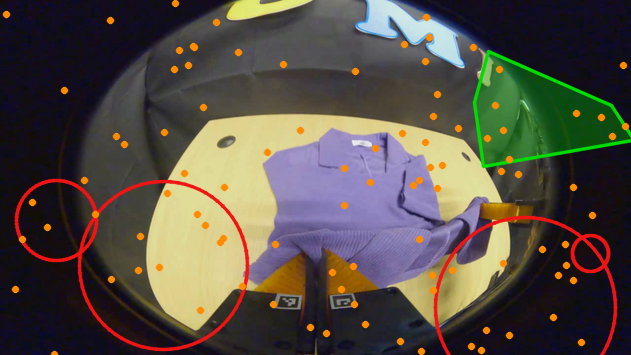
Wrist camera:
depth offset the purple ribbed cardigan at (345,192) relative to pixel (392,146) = -3.9 inches
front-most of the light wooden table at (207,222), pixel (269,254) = pixel (269,254)
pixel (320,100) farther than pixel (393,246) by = 13.4 inches
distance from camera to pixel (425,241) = 5.4 inches
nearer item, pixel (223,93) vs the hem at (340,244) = the hem at (340,244)
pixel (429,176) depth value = 11.9 inches
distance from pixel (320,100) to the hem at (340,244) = 19.8 inches
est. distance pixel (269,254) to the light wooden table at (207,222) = 8.1 inches
